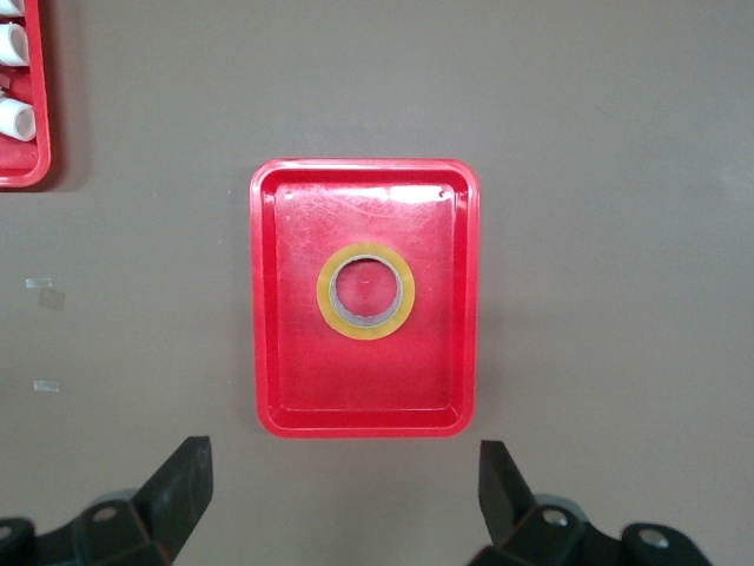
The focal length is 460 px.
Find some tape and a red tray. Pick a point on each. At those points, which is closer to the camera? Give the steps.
Tape: pixel (351, 324), depth: about 51.7 cm
Red tray: pixel (365, 347), depth: about 57.3 cm
Compare the depths: 51.7 < 57.3
Answer: tape
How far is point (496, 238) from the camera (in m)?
0.560
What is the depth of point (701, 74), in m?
0.542
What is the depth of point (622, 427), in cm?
59.1
